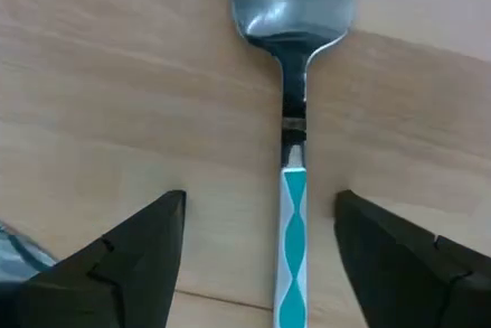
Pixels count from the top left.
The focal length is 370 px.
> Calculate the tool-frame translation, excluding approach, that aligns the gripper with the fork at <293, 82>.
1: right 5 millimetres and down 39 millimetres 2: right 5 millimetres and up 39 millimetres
2: right 5 millimetres and up 39 millimetres
